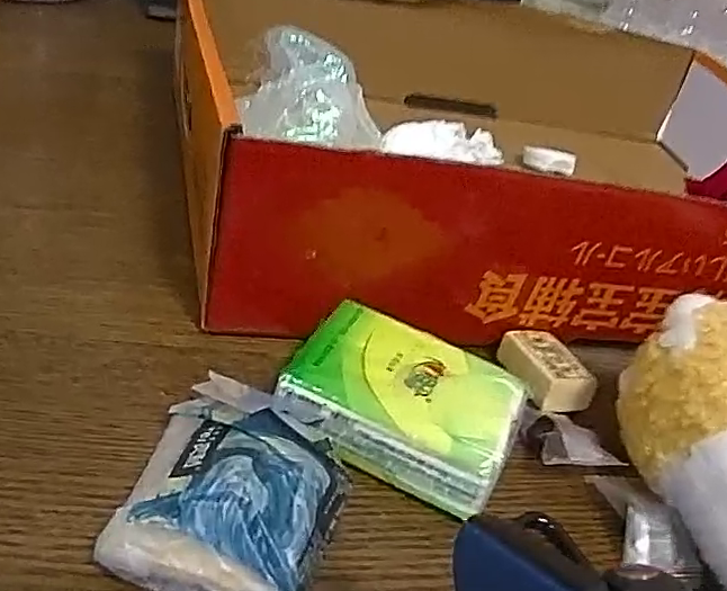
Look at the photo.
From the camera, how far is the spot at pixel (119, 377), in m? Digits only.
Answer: 0.244
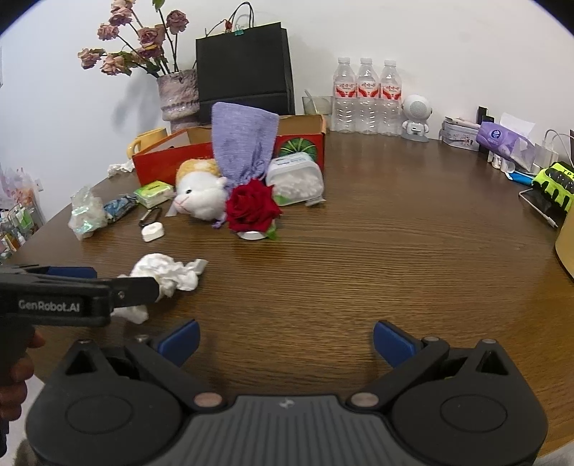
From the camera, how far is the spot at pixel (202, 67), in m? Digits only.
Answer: 0.569
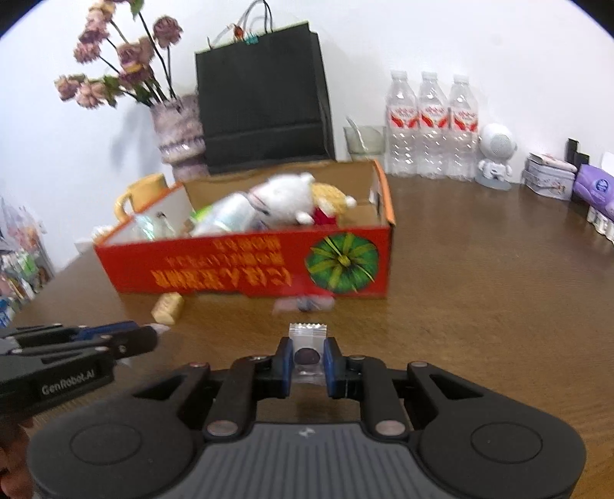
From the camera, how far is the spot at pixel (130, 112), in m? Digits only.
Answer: 0.627
